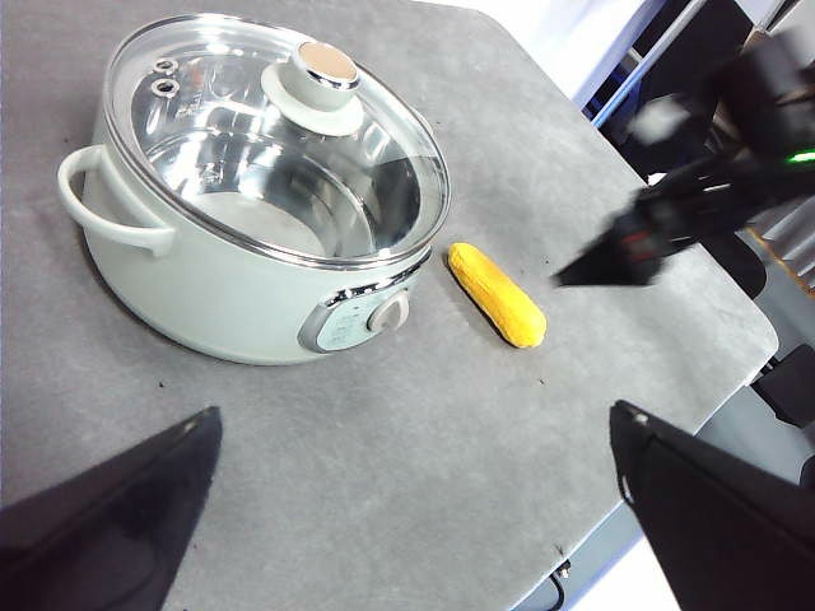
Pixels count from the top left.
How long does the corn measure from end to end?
13.8 cm

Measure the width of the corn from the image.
4.4 cm

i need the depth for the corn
57.8 cm

